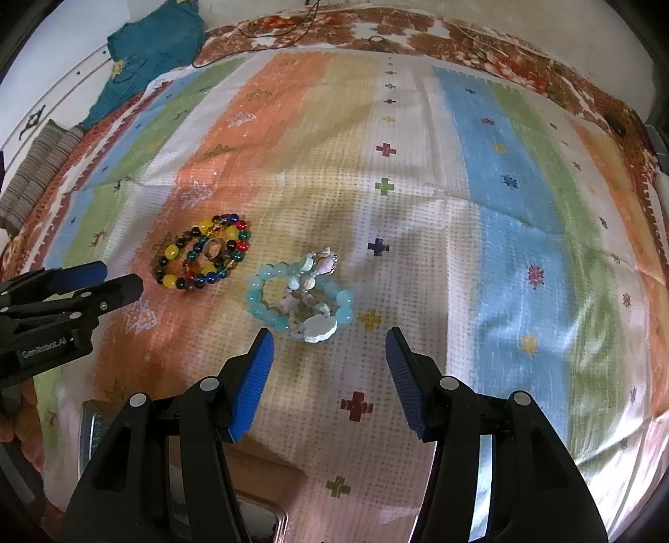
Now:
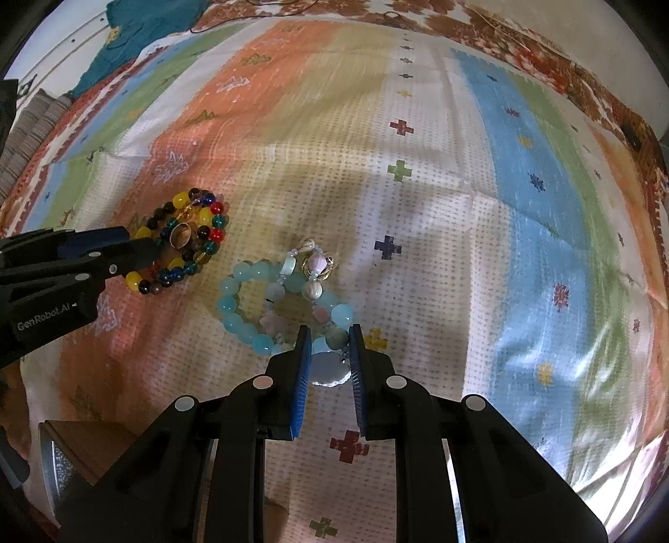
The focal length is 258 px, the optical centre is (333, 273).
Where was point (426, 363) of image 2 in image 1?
[414, 333]
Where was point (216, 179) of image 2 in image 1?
[237, 202]
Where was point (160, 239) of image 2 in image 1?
[194, 252]
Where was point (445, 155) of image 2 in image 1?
[422, 170]
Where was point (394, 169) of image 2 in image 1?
[380, 186]
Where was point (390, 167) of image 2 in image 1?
[377, 184]
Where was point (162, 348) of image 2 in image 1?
[199, 338]
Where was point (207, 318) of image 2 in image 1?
[237, 310]
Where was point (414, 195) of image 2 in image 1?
[398, 205]
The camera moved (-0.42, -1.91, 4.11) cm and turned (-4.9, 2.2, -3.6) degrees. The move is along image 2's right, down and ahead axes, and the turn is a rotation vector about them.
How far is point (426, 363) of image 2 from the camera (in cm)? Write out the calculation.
In image 1: (414, 333)
Lens distortion: too large to triangulate
Estimated depth ≈ 12.5 cm
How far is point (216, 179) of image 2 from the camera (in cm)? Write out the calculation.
In image 1: (237, 202)
Lens distortion: too large to triangulate
Estimated depth ≈ 17.0 cm
